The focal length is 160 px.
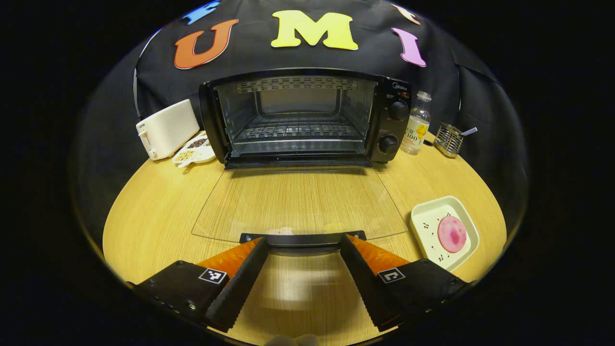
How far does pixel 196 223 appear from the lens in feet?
0.570

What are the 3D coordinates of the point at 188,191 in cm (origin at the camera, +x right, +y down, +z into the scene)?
(-21.8, 3.3, 22.1)

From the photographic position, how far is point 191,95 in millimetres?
384

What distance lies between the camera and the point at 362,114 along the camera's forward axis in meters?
0.237

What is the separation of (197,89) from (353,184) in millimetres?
638

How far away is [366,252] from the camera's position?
0.103 m

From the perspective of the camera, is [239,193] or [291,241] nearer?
[291,241]

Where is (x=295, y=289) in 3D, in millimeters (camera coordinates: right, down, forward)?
(-11, 132, 118)

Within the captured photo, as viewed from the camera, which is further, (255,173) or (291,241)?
(255,173)

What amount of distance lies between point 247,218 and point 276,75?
21.7 cm

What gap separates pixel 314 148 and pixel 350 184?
0.091 metres

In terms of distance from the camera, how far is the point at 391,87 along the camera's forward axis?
0.158 meters

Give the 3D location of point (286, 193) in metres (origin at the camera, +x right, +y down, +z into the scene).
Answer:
(-0.030, 0.030, 0.225)

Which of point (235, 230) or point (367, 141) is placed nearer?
point (235, 230)

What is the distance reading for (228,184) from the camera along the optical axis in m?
0.240

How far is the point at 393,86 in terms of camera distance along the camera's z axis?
15.7 centimetres

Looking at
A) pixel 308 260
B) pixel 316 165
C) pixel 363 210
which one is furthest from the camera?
pixel 316 165

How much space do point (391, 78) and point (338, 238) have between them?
0.826 feet

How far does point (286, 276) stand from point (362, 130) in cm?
26.6

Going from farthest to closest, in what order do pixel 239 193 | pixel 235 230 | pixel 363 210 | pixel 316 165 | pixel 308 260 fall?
pixel 316 165
pixel 239 193
pixel 363 210
pixel 235 230
pixel 308 260

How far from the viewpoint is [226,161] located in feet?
0.792

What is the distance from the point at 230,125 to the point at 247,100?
0.109 metres

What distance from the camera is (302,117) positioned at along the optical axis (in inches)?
14.52
